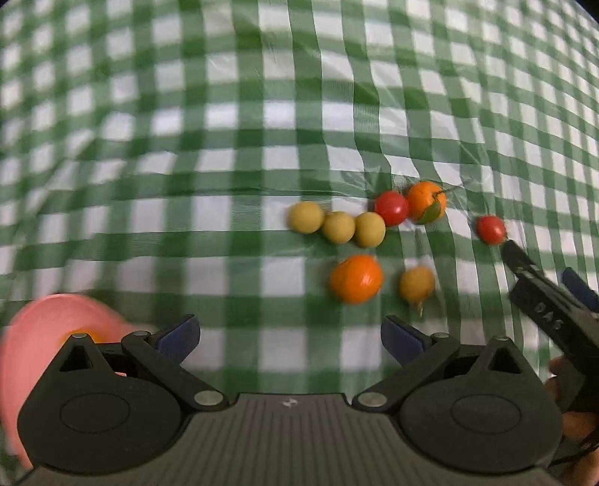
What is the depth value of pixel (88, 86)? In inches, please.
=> 8.6 inches
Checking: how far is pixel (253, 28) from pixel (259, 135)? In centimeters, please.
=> 12.2 centimeters
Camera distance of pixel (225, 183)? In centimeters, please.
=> 22.9 centimeters
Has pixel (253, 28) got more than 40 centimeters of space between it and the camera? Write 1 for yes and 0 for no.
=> 0
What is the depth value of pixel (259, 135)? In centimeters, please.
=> 24.8 centimeters
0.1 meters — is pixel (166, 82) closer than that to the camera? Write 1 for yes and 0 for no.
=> 0
